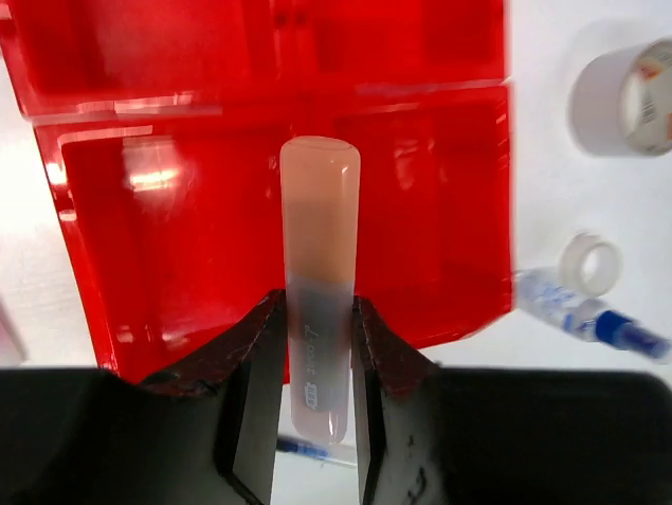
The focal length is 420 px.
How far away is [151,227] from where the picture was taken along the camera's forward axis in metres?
0.265

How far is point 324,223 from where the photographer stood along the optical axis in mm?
121

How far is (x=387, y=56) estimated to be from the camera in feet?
0.942

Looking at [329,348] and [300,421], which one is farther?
[300,421]

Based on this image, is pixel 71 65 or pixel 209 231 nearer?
pixel 71 65

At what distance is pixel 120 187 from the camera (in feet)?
0.831

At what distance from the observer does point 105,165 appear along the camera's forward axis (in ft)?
0.709

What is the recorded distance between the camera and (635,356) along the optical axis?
426 millimetres

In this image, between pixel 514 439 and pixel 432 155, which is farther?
pixel 432 155

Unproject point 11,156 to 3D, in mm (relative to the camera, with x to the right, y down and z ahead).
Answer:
(-188, -56, 238)

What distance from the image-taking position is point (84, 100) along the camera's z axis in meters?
0.178

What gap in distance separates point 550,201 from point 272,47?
27.1cm

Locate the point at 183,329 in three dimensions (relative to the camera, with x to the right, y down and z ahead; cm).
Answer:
(-10.5, 5.3, 28.5)

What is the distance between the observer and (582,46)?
0.332m

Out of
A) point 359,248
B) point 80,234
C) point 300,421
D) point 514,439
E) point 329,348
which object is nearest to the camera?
point 514,439

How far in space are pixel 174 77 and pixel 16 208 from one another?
12.1 cm

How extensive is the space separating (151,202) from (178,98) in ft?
0.314

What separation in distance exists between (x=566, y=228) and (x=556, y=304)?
91 mm

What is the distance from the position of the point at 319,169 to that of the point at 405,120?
8.06 inches

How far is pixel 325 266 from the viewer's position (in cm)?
12.6

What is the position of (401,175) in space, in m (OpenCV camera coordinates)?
(0.048, -0.057, 0.307)

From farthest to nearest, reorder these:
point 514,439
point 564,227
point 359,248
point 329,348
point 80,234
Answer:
point 564,227 > point 359,248 > point 80,234 > point 329,348 > point 514,439

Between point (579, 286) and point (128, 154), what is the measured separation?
37.7cm
